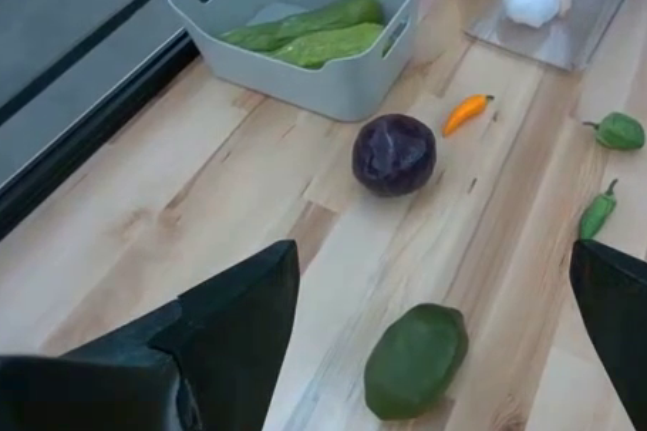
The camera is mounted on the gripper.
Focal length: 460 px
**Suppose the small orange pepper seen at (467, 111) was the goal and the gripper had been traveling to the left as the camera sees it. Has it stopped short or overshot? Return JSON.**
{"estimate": "overshot"}

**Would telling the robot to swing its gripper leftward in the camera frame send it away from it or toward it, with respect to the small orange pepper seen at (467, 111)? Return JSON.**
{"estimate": "away from it"}

